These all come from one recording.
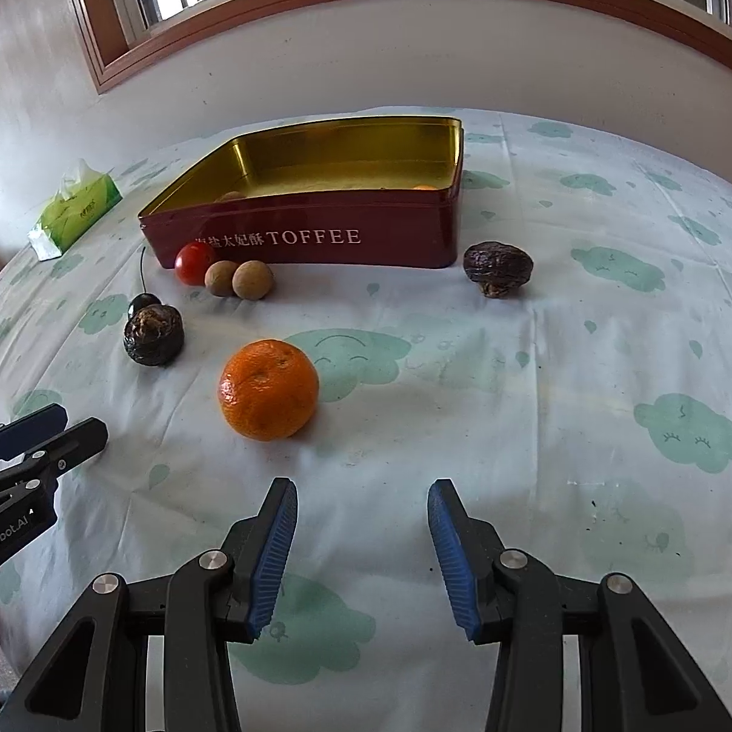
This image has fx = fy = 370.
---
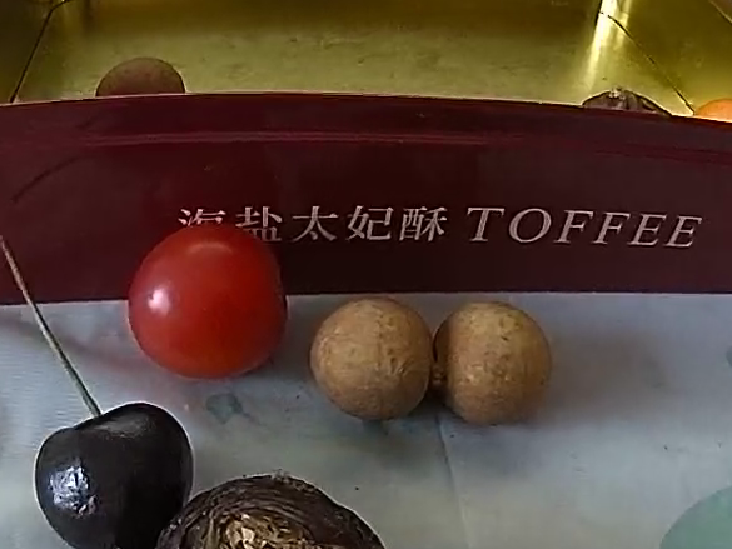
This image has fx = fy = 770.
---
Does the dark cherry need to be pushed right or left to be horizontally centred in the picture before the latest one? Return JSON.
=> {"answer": "right"}
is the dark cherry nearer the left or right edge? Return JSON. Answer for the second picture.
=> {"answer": "left"}
